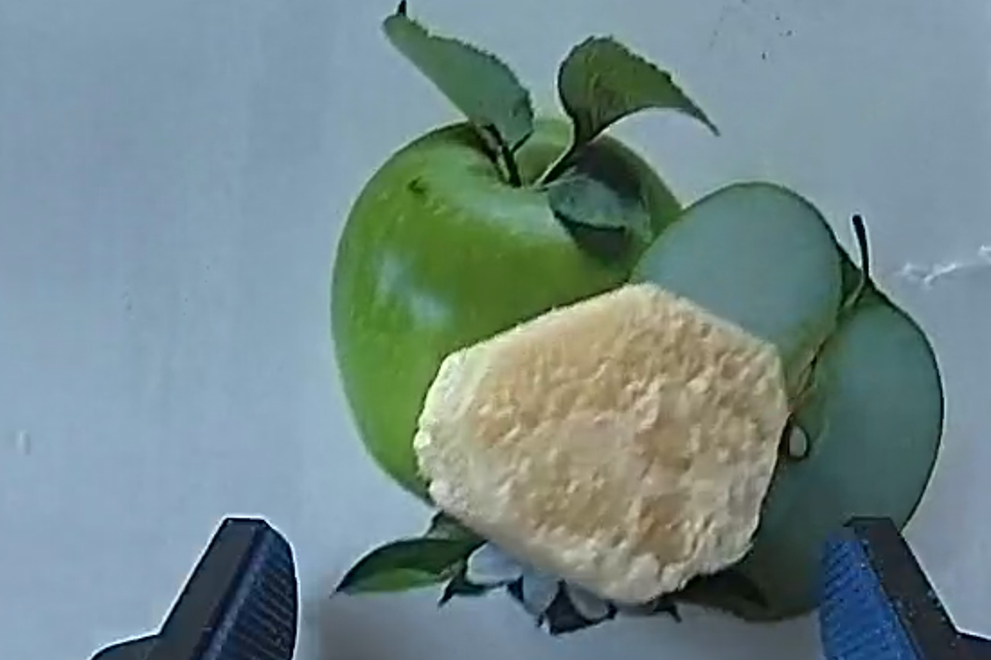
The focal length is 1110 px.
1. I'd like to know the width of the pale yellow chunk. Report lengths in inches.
1.4 in
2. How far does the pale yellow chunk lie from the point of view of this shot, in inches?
4.3 in
